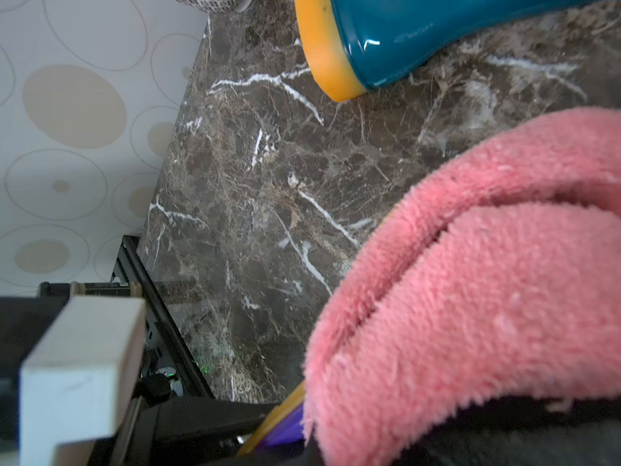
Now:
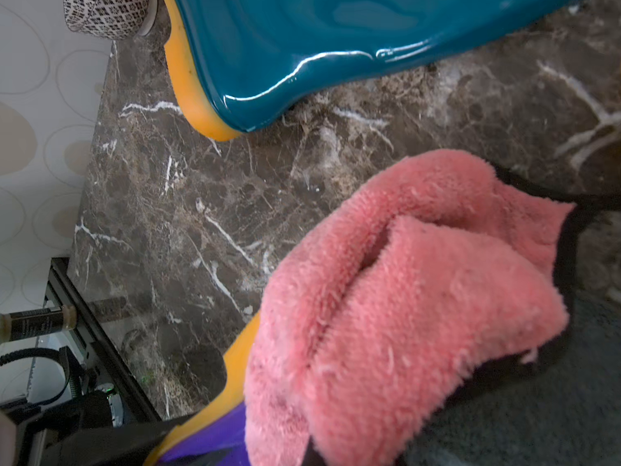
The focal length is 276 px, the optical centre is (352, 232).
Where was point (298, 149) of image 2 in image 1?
[431, 110]
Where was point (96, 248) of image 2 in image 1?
[169, 226]
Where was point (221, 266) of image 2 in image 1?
[314, 247]
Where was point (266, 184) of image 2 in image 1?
[382, 152]
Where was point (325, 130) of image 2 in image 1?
[473, 84]
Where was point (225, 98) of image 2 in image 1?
[363, 41]
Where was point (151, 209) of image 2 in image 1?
[233, 186]
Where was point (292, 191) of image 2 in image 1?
[419, 159]
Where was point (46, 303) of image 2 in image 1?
[113, 279]
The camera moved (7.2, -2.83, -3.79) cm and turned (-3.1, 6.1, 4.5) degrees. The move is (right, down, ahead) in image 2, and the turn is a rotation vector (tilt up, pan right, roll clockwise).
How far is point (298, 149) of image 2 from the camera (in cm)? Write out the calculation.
In image 1: (431, 110)
Lens distortion: small, but non-square pixels can throw off triangulation
Depth by eye: about 22.7 cm
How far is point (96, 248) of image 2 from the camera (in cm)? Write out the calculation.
In image 1: (169, 226)
Lens distortion: small
With the camera's turn undone = (169, 226) rotated by (3.1, -6.1, -4.5) degrees = (123, 227)
Parallax in x = 123 - 96 = 27 px
Pixels from centre = 123 - 352 = -229 px
Depth = (focal length * move right - pixels from centre * move ahead) / parallax = (276 * 7.2 - (-229) * (-3.79)) / 27 = (1987.2 - 867.91) / 27 = 1119.29 / 27 = 41.5 cm
